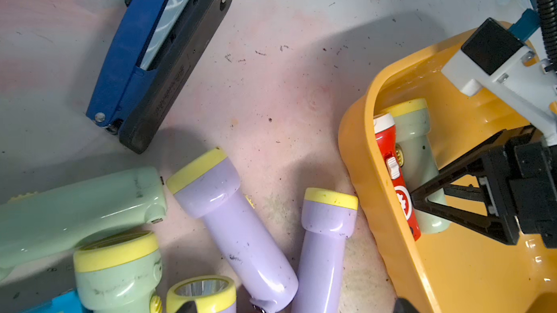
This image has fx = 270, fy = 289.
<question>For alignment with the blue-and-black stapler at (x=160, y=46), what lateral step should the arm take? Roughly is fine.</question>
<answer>left by 4in</answer>
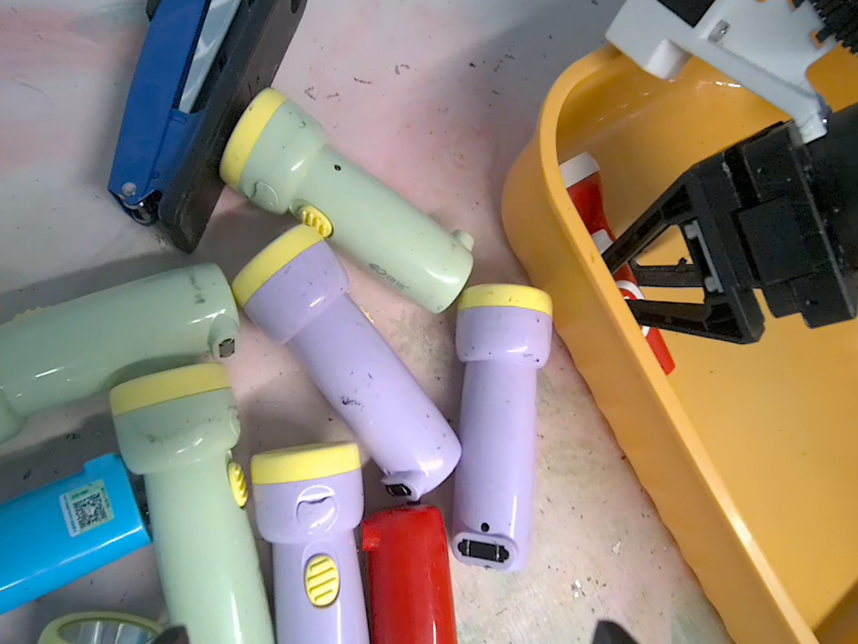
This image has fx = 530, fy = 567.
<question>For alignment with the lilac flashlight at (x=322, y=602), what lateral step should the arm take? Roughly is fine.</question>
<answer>left by 1in</answer>
